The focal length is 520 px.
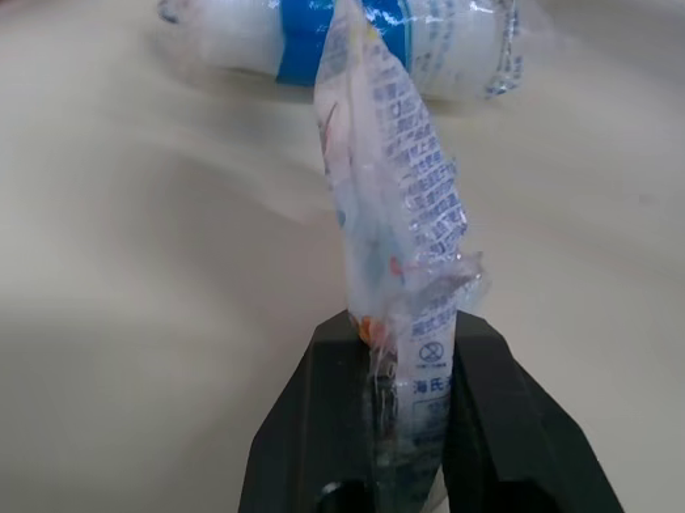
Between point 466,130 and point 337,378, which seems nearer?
point 337,378

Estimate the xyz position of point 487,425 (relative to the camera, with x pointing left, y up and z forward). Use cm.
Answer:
(-1.7, -2.0, 5.9)

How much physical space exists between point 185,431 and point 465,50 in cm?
13.7

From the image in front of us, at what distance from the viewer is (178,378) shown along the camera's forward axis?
0.274 ft

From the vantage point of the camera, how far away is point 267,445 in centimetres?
6.0

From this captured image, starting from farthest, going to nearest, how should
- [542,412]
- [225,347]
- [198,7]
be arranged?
[198,7] → [225,347] → [542,412]

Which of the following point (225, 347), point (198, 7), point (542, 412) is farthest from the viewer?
point (198, 7)

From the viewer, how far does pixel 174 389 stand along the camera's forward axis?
0.271ft

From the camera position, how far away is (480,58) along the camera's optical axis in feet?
0.533

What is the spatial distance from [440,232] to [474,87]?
0.352 ft

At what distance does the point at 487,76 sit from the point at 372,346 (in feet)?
0.417

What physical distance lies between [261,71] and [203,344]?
0.295ft

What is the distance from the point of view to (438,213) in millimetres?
73

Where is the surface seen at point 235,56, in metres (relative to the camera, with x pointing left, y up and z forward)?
(0.029, 0.054, 0.141)

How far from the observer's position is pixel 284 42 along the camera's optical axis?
0.143 metres

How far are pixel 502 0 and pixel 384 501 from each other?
0.491ft

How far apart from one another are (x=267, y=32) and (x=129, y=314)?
0.088 metres

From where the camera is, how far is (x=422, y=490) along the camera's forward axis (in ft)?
0.229

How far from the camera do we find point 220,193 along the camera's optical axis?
11.3cm

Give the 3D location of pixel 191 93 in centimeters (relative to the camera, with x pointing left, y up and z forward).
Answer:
(3.9, 4.2, 13.4)

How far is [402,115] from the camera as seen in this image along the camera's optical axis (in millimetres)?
76

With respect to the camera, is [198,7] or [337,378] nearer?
[337,378]

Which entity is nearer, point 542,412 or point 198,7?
point 542,412
